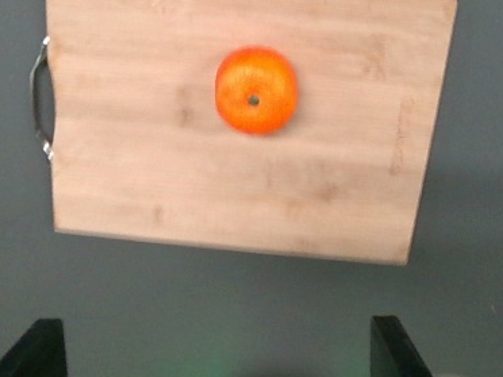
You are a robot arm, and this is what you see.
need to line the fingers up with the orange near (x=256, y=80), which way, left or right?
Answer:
Right, judging by the image.
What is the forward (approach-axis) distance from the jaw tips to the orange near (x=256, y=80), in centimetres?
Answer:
23.0 centimetres or so.
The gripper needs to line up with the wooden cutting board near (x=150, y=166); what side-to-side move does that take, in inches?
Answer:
I'd say 3.2 inches to the left.
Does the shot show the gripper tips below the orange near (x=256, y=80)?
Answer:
Yes.
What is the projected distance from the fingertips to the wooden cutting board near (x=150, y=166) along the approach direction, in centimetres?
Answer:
Approximately 30.7 centimetres.
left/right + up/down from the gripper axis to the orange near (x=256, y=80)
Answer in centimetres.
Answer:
It's 1.2 centimetres to the right and 9.6 centimetres up.
